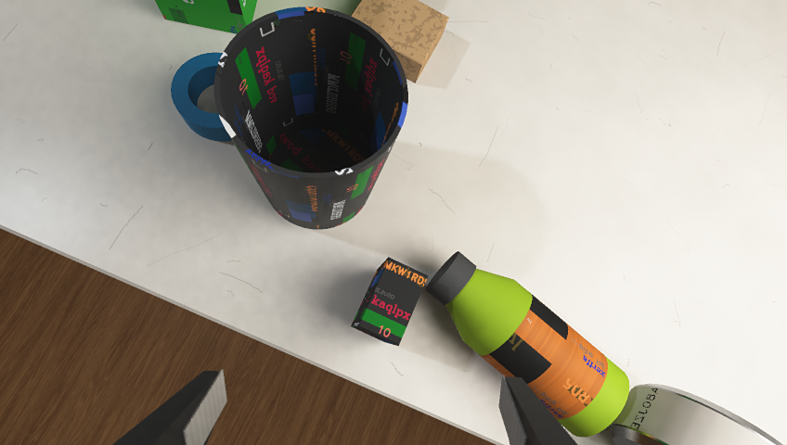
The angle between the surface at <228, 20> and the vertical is 0 deg.
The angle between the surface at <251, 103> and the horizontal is 88 deg.
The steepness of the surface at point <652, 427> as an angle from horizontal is 72 deg.
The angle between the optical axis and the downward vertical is 16 deg.
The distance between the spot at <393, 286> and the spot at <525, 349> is 7.8 cm.
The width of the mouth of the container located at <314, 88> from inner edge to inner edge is 7.3 cm.
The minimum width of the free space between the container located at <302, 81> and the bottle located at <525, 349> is 6.0 cm.
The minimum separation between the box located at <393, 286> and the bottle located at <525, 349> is 0.7 cm.
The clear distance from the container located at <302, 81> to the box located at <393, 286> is 3.4 cm.
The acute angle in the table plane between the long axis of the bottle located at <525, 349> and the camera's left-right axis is 39 deg.
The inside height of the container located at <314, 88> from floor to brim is 10.2 cm.
